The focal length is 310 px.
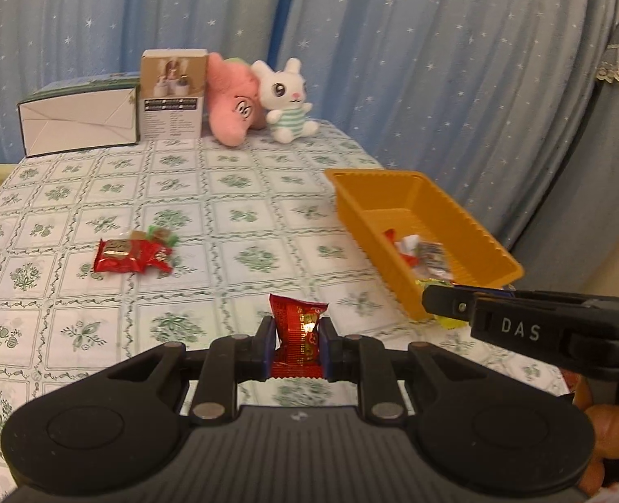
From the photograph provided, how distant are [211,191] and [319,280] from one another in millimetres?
222

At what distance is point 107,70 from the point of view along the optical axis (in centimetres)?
64.5

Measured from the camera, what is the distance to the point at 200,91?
0.525 meters

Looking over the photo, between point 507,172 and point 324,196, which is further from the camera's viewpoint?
point 507,172

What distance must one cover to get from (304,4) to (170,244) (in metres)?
0.699

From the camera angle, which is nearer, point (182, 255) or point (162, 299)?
point (162, 299)

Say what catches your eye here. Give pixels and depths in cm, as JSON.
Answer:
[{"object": "tablecloth", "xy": [233, 204], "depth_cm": 43.8}]

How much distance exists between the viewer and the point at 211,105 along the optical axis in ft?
1.887

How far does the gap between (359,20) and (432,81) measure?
0.302 m

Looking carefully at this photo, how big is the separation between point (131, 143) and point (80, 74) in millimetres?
481

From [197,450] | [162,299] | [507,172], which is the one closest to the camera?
[197,450]

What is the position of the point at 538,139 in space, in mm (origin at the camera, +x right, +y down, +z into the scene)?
(890, -429, 876)

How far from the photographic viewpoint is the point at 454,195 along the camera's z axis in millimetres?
1179

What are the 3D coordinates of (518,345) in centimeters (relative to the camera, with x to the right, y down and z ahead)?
(8.4, 3.8, 9.7)

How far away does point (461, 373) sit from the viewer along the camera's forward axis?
0.077m

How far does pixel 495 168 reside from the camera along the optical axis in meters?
1.033

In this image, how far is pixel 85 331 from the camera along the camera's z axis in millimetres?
236

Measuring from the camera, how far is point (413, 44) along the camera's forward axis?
747 millimetres
